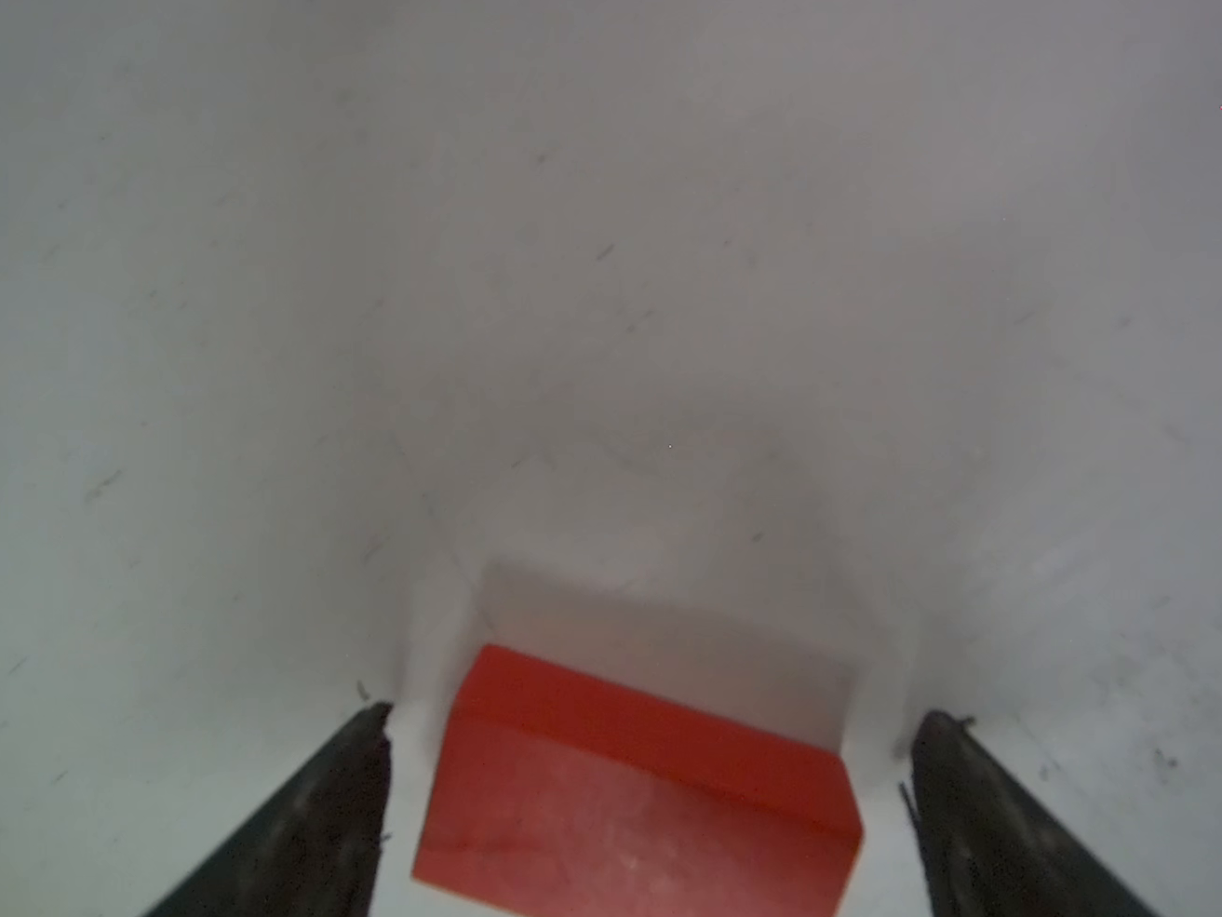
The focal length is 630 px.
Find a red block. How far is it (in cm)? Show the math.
Location: (637, 821)
Edges: (440, 759), (842, 887)
Size in the image = √((842 - 440)² + (887 - 759)²) = 422 px
Real size ≈ 5.8 cm
Depth = focal length · real size / size in the image = 630 · 5.8 / 422 = 8.7 cm
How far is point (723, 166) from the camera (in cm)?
8.5
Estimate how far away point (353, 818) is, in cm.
8.7
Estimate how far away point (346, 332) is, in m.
0.093
